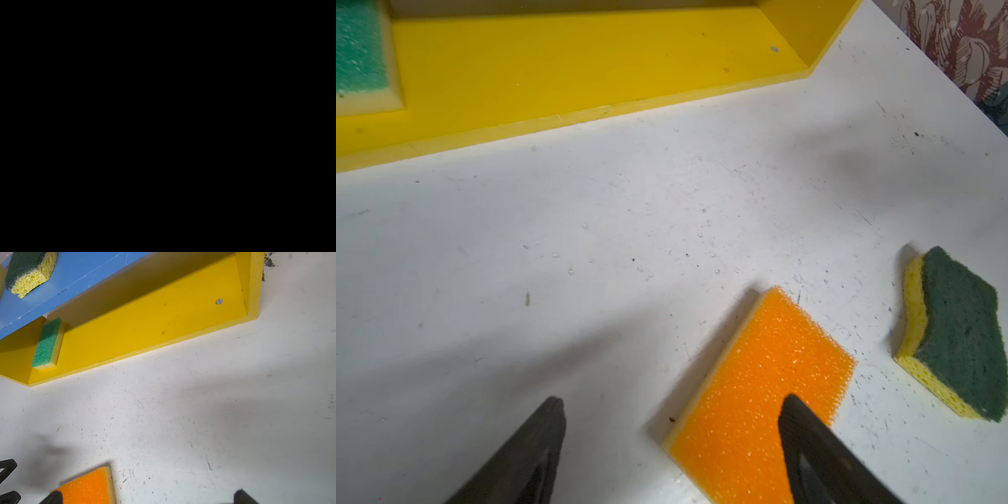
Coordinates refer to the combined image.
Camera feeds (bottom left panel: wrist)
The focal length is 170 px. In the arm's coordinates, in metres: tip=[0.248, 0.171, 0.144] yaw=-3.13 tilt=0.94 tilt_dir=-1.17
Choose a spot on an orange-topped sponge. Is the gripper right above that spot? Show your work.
Orange-topped sponge: pixel (89, 499)
Spot straight below the gripper: (199, 484)
Gap right in the picture: about -0.154 m
Gap up in the picture: about -0.020 m
Picture right, in the arm's axes = (cos(yaw), sin(yaw)) = (cos(-3.13), sin(-3.13)) = (-1.000, -0.012)
Picture up, in the arm's axes = (-sin(yaw), cos(yaw)) = (0.012, -1.000)
Move = gap right * picture right + gap up * picture up = -0.154 * (-1.000, -0.012) + (-0.020) * (0.012, -1.000) = (0.154, 0.022) m
Target = tip + move = (0.248, 0.171) + (0.154, 0.022) = (0.402, 0.193) m
Distance to move = sqrt(0.154^2 + 0.022^2) = 0.156 m
Lined up (within 0.02 m)? 0.156 >= 0.02, so no
